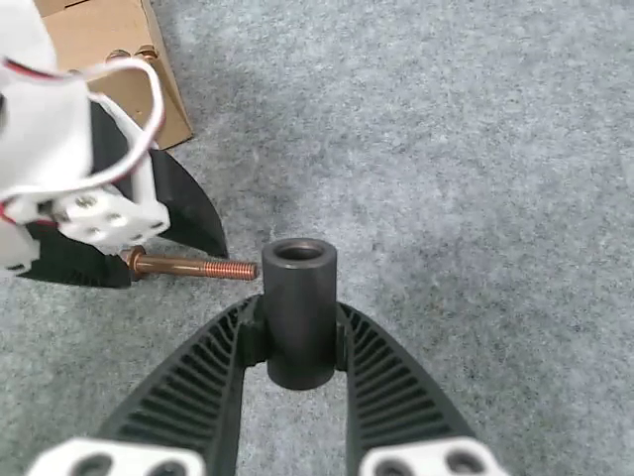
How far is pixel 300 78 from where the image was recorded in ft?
1.020

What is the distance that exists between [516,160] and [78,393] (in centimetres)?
27.3

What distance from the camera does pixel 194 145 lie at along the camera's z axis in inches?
11.60

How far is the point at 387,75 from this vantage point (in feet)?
0.995

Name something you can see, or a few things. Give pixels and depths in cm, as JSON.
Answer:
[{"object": "sleeve", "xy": [300, 292], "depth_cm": 11.6}, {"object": "cardboard box", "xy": [109, 30], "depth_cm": 35.1}]

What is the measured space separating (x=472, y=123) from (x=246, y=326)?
219 millimetres

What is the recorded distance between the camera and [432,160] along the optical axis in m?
0.270

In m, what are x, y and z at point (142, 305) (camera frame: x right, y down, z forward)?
(-0.102, 0.038, 0.248)

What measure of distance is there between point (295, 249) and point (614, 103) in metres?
0.253

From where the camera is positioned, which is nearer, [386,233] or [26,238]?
[26,238]

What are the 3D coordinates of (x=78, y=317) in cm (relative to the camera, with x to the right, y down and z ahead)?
(-13.8, 4.4, 24.9)

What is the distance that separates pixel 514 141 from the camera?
27.1 cm

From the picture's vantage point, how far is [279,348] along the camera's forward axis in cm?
12.3

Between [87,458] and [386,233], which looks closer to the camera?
[87,458]

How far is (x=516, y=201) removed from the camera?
253mm

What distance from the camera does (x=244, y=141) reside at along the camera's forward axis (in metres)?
0.292

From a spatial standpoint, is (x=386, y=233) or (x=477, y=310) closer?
(x=477, y=310)

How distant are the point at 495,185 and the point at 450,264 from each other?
2.24 inches
